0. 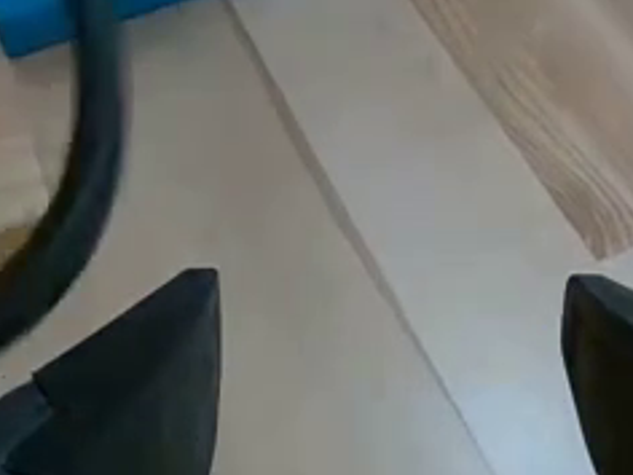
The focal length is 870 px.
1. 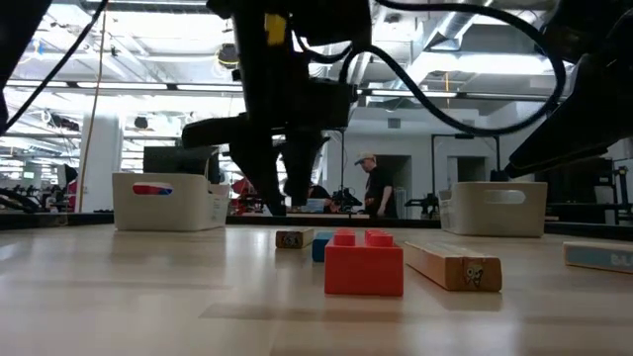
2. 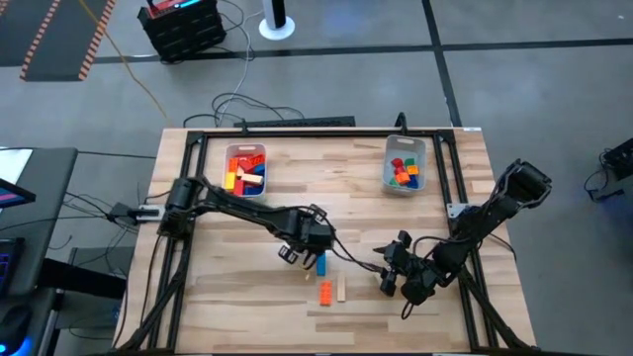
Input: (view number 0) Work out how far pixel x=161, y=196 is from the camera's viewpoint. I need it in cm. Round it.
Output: roughly 20 centimeters
